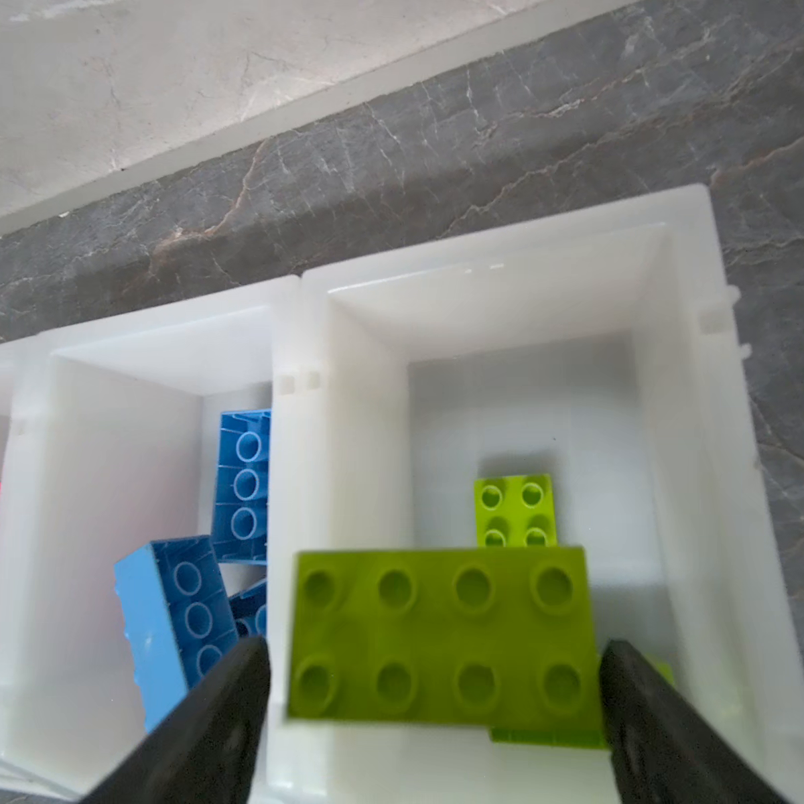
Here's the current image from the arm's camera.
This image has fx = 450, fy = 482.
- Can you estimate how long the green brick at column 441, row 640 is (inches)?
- 2.3 in or so.
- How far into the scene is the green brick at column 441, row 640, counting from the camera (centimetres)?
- 8.6 cm, roughly.
